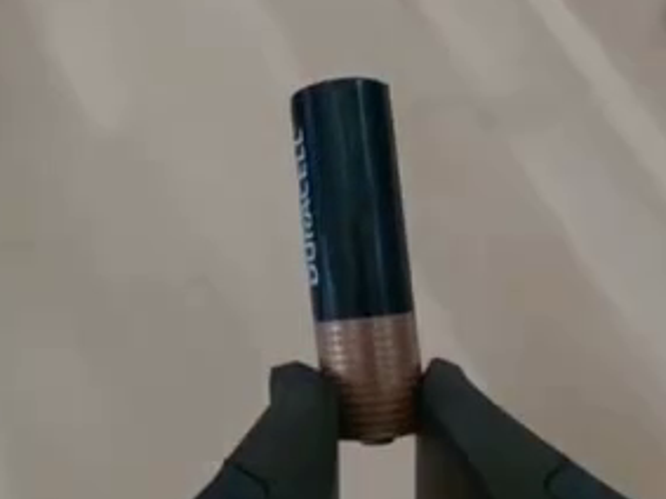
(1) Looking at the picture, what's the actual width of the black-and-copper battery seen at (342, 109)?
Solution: Roughly 1.4 cm.
